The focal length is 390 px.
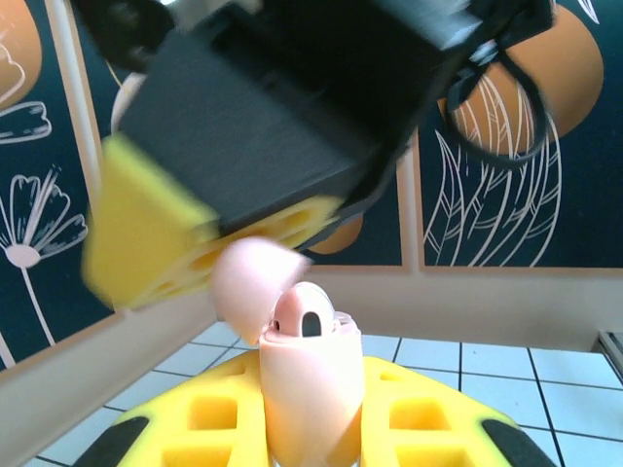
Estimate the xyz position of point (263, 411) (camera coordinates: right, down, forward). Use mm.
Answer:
(-8, 30, 65)

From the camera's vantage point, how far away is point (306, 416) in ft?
0.218

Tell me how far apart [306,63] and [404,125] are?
3.3 centimetres

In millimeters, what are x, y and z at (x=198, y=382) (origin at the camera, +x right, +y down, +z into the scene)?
(-21, 28, 74)

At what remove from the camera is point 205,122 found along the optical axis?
89mm

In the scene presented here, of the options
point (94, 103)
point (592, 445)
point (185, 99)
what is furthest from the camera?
point (94, 103)

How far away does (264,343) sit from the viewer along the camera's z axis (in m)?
0.071

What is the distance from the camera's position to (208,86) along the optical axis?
0.092m

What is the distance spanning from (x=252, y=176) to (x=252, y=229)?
0.012 m

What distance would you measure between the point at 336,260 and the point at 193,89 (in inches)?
27.75

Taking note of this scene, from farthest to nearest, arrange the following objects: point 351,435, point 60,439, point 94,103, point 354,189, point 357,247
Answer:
point 357,247 > point 94,103 > point 60,439 > point 354,189 > point 351,435

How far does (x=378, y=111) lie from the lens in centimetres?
9.8

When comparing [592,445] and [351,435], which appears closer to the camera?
[351,435]

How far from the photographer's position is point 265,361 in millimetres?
70

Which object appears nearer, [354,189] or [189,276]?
[189,276]

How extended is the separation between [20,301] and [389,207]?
1.941ft

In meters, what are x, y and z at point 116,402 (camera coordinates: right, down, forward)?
(-0.294, 0.253, 0.580)

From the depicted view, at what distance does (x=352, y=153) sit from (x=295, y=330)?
0.046 metres

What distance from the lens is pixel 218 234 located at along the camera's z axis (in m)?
0.083

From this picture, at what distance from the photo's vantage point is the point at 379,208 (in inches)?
28.69

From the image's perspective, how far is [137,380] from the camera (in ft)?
2.096

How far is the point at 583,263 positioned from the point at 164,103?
2.359 feet

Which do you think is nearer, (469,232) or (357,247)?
(469,232)
